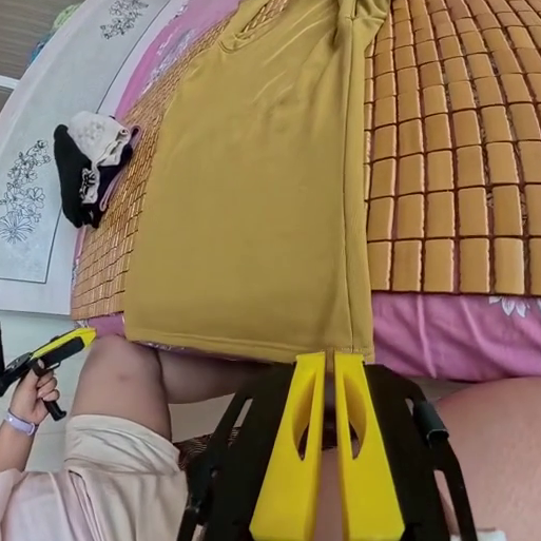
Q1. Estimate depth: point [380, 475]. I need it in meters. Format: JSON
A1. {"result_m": 0.056}

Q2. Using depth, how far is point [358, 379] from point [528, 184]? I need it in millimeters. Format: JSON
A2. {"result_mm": 190}

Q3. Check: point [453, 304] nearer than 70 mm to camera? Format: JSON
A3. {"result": false}

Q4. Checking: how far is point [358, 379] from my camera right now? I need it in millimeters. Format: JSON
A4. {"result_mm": 93}

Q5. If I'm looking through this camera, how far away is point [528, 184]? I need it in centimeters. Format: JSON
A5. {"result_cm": 15.6}

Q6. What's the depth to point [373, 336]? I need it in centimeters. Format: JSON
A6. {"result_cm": 21.7}

